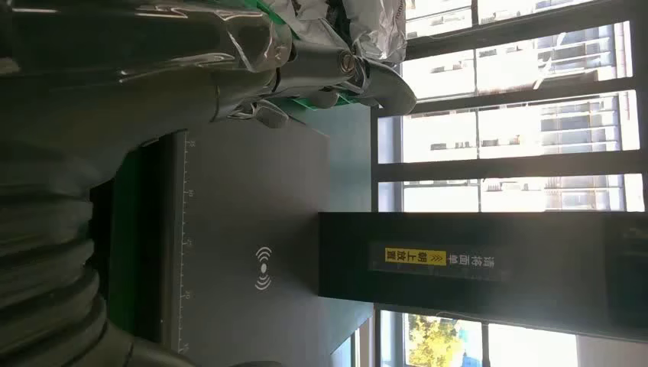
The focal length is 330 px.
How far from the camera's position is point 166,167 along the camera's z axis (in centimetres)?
28.7

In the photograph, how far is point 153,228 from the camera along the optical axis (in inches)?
11.15

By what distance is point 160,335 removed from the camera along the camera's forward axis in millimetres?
276

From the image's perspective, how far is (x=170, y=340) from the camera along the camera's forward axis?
0.277 m
